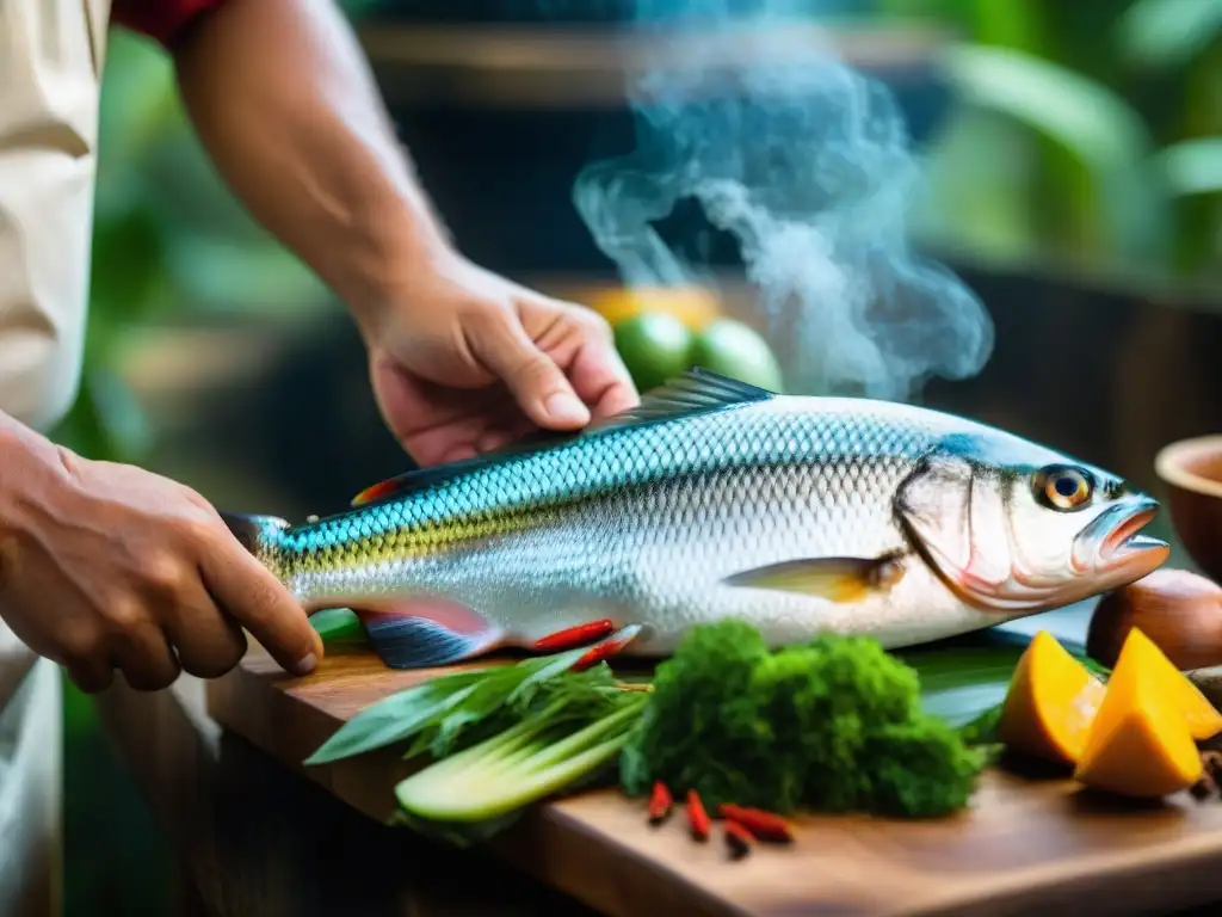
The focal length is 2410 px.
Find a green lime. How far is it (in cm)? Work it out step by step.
Pixel: (736, 355)
Opposite edges: (697, 336), (782, 383)
Apparent span = √((782 - 697)² + (383 - 336)²) = 97 px
Actual span ≈ 5.7 cm
Distance = focal length · actual span / apparent span = 2410 · 5.7 / 97 = 141.6 cm
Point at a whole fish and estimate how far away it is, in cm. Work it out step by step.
Pixel: (717, 531)
Opposite edges: (255, 554), (1150, 503)
Apparent span = √((1150 - 255)² + (554 - 503)²) = 896 px
Actual span ≈ 38.3 cm
Distance = focal length · actual span / apparent span = 2410 · 38.3 / 896 = 103.0 cm
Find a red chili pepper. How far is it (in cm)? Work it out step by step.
Pixel: (758, 822)
Opposite edges: (717, 807), (792, 836)
Apparent span = √((792 - 717)² + (836 - 807)²) = 80 px
Actual span ≈ 2.8 cm
Distance = focal length · actual span / apparent span = 2410 · 2.8 / 80 = 84.3 cm
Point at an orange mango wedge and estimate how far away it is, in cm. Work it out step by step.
Pixel: (1140, 732)
Opposite edges: (1139, 641), (1139, 797)
Apparent span = 797 - 641 = 156 px
Actual span ≈ 5.7 cm
Distance = focal length · actual span / apparent span = 2410 · 5.7 / 156 = 88.1 cm
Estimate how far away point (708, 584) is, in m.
1.02
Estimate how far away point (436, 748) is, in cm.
90.3
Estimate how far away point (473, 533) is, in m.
1.05
